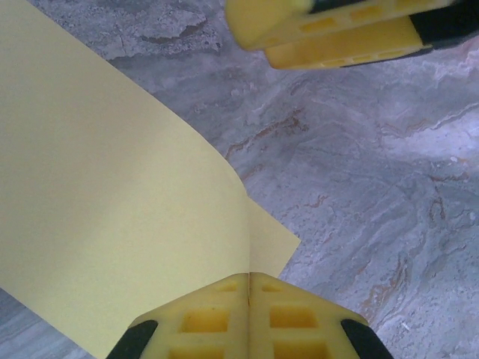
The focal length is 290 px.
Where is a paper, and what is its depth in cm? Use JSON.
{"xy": [125, 213], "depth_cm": 13.8}
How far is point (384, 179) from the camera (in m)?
0.187
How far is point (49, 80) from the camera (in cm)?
14.2
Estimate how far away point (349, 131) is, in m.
0.186
